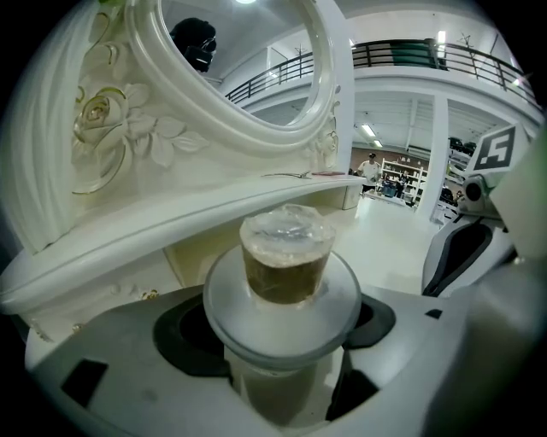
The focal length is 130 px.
Q: I need to know which of the spot at (267, 107) and the spot at (294, 100) is farther from the camera.
A: The spot at (267, 107).
Q: Please report the distance between the lens and the spot at (267, 184).
A: ~0.5ft.
Q: Distance from the spot at (204, 273) to the spot at (294, 100)?
A: ~12.8ft.
Q: Judge whether the spot at (270, 117) lies more than 20ft away from the camera. Answer yes or no.
A: No.
Q: Could you estimate how far the spot at (284, 109) is from the camera?
A: ~9.8ft.
Q: Which one is closer up, the spot at (204, 273) or the spot at (374, 257)?
A: The spot at (204, 273).
